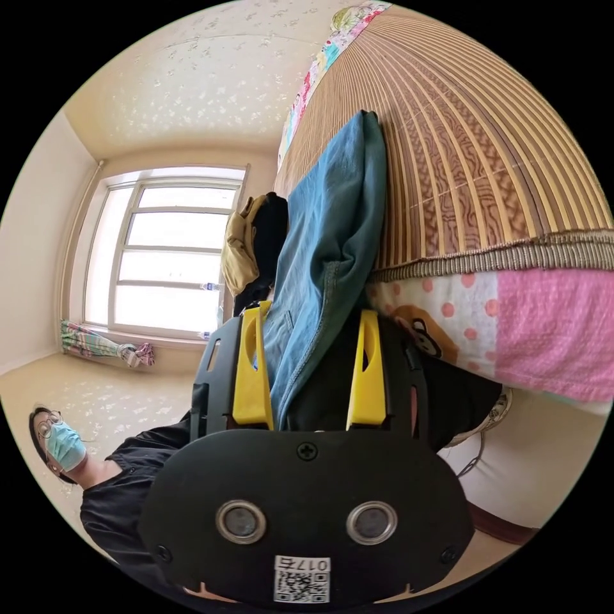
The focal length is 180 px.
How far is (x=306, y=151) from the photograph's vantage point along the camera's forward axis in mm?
412

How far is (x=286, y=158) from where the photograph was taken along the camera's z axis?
2.542 ft

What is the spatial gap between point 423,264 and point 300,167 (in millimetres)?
572

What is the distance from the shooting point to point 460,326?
0.08m

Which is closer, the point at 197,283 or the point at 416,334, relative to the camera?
the point at 416,334

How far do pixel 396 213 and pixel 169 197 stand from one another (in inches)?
100.18

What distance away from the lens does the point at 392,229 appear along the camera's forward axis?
0.405ft

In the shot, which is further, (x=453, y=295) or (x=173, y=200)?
(x=173, y=200)

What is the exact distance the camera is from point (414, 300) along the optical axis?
0.11 meters

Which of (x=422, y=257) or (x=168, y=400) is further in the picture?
(x=168, y=400)

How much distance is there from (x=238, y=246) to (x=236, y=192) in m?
1.84

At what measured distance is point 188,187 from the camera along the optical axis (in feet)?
5.03

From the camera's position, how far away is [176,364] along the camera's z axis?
1.44m

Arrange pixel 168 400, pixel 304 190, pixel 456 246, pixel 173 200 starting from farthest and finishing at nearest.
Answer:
pixel 173 200, pixel 168 400, pixel 304 190, pixel 456 246

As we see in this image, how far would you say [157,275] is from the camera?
4.899ft

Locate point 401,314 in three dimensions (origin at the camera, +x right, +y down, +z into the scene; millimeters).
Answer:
(71, 0, 129)

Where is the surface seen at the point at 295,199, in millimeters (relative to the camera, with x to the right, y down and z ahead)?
(-28, -243, 339)

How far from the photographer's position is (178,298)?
5.184 feet

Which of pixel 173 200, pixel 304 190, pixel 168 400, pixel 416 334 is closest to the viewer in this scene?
pixel 416 334

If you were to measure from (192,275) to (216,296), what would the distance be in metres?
0.35

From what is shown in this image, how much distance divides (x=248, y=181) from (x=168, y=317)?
1.65 m

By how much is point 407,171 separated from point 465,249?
0.08 meters

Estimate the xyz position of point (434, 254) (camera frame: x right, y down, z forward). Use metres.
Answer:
(0.076, -0.036, 0.090)
